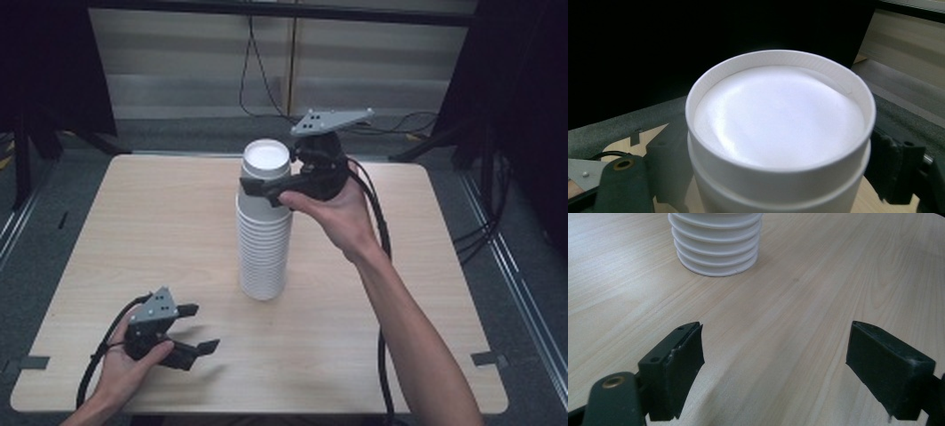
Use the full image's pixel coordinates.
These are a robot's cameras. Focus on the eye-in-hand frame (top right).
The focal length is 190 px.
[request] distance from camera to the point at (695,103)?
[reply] 0.08 meters.
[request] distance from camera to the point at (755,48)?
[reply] 1.14 meters.
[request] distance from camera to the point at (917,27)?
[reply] 1.22 meters.
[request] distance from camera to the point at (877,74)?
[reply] 1.83 meters.
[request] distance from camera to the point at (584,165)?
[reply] 0.22 meters.
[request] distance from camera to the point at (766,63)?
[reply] 0.10 meters.
